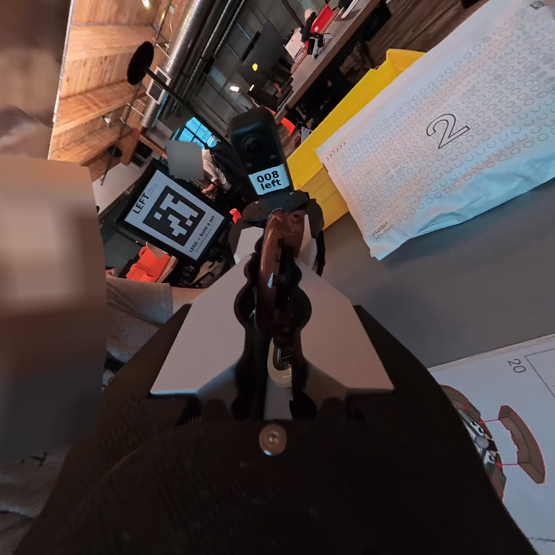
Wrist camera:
foreground pick, the surface at column 310, row 50 vs the surface at column 242, row 229:
the surface at column 242, row 229
foreground pick, the surface at column 384, row 184 vs the surface at column 279, row 77:
the surface at column 384, row 184
foreground pick, the surface at column 386, row 44 vs the surface at column 437, row 345:
the surface at column 437, row 345
the surface at column 313, row 140 range from camera:
52.2cm
distance between the surface at column 310, row 50 and the surface at column 384, row 184:
200.4cm
